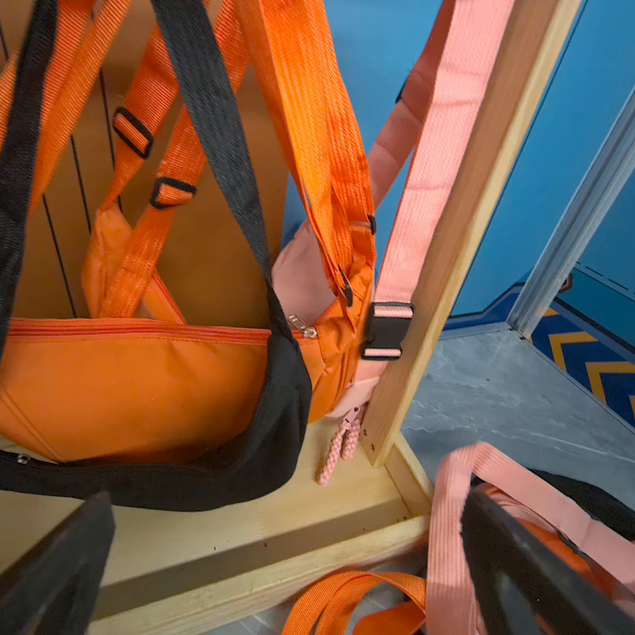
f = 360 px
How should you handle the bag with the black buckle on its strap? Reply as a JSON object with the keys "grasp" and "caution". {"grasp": "close on the flat pink strap, away from the buckle", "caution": "lift slowly so it does not snag on the neighbouring straps"}
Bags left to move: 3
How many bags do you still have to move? 3 bags
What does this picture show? Orange, black and pink bags hang by their straps in a light wooden frame, with more straps and bags on the grey floor beside it and the dark tips of your gripper at the bottom edge.
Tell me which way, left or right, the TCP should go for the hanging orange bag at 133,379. From what I can see, left.
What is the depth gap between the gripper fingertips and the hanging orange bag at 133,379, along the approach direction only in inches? 7.4 in ahead.
